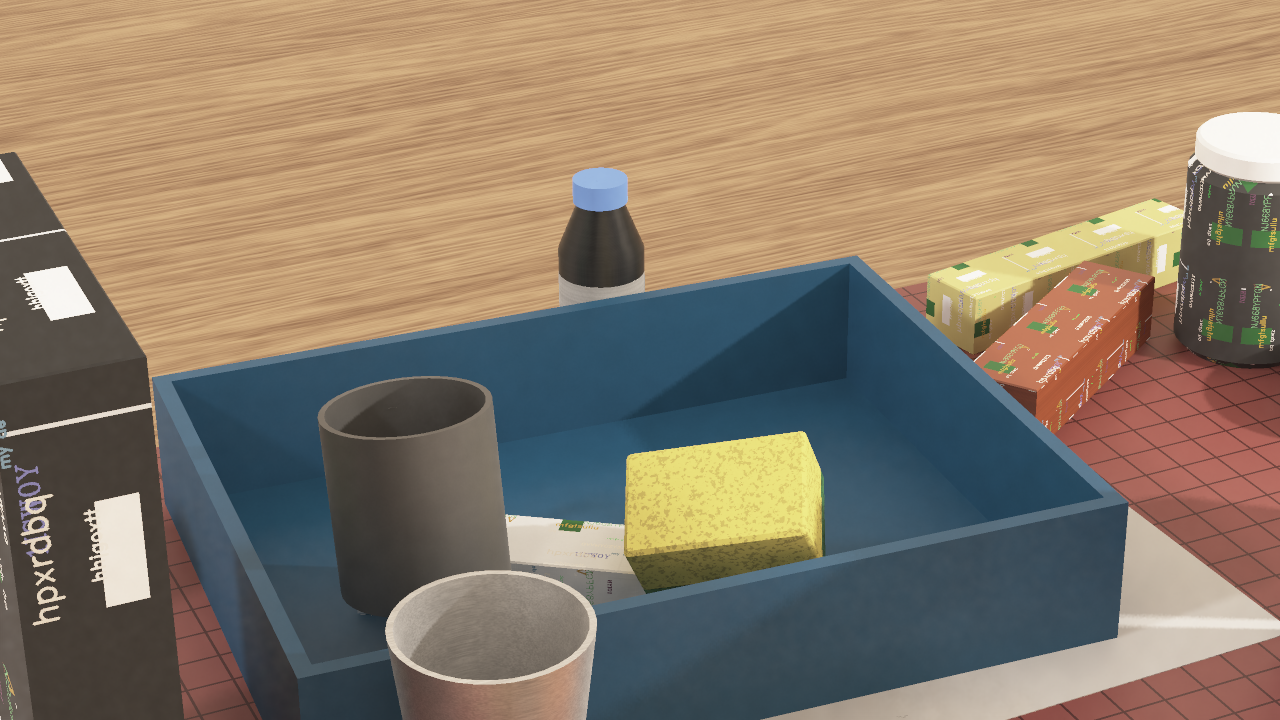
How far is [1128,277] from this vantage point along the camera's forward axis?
1.556 meters

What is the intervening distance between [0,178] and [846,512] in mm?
518

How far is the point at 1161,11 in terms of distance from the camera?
4483mm

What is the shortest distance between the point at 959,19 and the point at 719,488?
3.312m

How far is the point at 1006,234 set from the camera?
3.678 metres

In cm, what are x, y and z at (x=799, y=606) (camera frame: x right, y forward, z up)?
(7.2, 121.0, -11.1)

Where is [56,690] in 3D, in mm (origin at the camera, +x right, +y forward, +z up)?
(-207, 950, -117)

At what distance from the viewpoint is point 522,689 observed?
41.87 inches

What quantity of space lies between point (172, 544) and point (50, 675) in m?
0.431

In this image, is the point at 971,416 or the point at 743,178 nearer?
the point at 971,416

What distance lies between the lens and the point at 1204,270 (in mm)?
1523

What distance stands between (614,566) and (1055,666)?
214 mm

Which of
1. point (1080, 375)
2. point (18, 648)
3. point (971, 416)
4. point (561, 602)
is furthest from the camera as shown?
point (1080, 375)

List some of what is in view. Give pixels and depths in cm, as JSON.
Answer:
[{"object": "mug", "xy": [412, 486], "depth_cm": 119.3}, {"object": "sponge", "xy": [722, 509], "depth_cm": 123.6}]

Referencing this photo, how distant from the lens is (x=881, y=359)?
4.845 feet

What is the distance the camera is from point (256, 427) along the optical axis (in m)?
1.404

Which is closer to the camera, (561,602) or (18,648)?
(18,648)

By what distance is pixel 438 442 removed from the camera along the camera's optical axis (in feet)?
3.902
